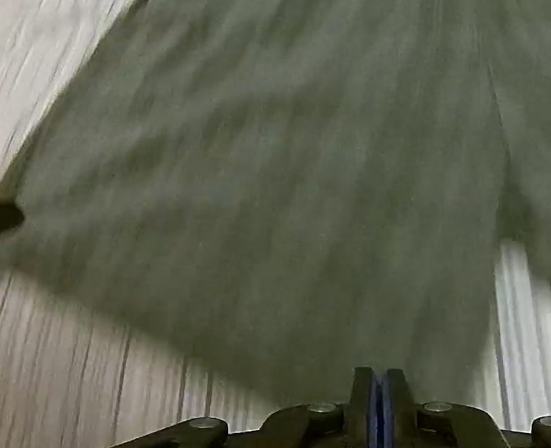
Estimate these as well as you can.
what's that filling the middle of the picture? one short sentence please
it's a piece of grey-green fabric, probably a garment, lying spread out.
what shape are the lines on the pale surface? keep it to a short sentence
they're long, narrow, mostly straight stripes.
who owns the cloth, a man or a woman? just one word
unknown
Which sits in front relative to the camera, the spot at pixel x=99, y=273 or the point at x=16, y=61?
the spot at pixel x=99, y=273
